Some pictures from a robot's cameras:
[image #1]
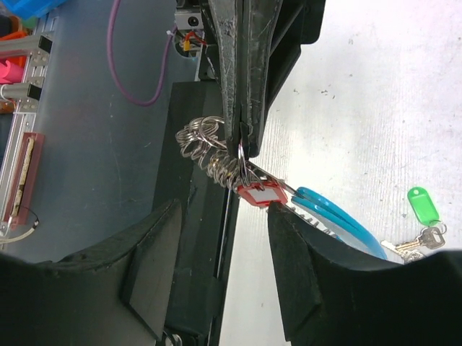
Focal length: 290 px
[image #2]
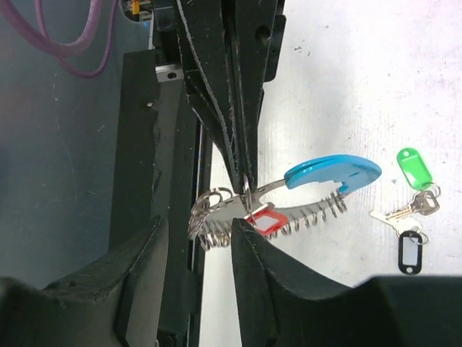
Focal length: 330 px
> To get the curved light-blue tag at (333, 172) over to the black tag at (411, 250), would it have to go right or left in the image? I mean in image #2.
right
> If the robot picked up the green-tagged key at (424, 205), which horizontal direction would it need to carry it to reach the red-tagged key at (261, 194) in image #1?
left
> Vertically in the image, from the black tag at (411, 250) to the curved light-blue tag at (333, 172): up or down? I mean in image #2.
up
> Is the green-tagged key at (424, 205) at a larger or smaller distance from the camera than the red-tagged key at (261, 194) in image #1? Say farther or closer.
farther
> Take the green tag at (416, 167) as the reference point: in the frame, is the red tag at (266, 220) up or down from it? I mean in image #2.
down
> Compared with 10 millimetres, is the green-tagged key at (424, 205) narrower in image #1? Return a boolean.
false
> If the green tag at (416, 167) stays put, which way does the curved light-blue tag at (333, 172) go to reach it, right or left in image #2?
right
